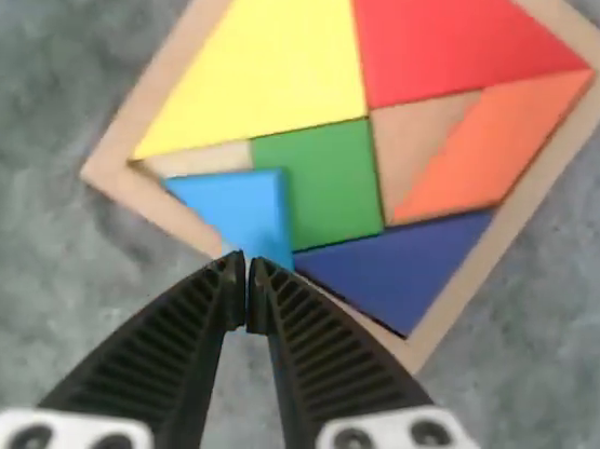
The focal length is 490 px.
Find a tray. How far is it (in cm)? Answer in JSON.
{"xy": [158, 93], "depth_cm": 14.6}
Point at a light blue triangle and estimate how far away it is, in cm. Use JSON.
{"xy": [236, 212], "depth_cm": 15.0}
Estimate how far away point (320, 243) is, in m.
0.156
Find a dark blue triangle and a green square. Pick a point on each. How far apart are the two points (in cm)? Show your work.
Dark blue triangle: at (404, 266), depth ~ 16.0 cm
Green square: at (322, 179), depth ~ 15.4 cm
Difference across the image ~ 3.9 cm
Depth difference = 16.0 - 15.4 = 0.6 cm
Straight-line distance = sqrt(difference across the image**2 + depth difference**2) = sqrt(3.9**2 + 0.6**2) = 3.9 cm
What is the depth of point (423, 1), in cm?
15.1
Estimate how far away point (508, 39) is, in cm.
15.5
